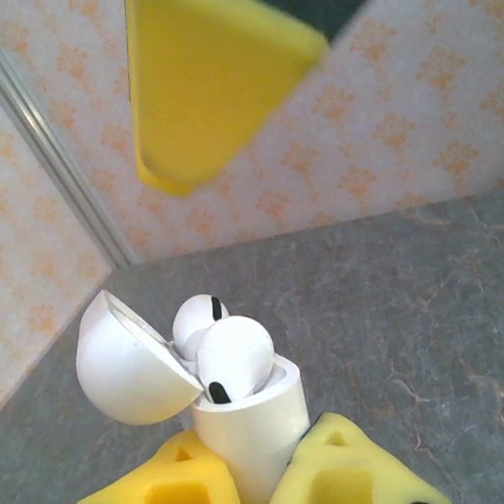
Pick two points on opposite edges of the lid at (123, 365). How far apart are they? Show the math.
Actual size ≈ 2.3 cm
Opposite edges: (81, 323), (173, 416)
Apparent size = √((173 - 81)² + (416 - 323)²) = 131 px
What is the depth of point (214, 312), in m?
0.111
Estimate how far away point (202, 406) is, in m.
0.079
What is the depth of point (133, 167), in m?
0.785
